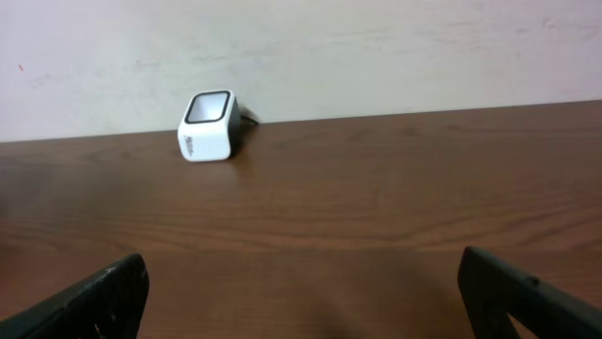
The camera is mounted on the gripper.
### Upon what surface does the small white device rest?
A brown wooden surface

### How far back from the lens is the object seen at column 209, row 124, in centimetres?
48.4 cm

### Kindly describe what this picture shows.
A small white device with a grey top panel stands at the back of a dark brown wooden surface against a pale wall, with two dark gripper fingers visible at the lower corners.

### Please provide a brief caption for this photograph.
White device on a wooden tabletop

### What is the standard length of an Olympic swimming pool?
50 metres

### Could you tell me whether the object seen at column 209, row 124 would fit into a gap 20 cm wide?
Yes

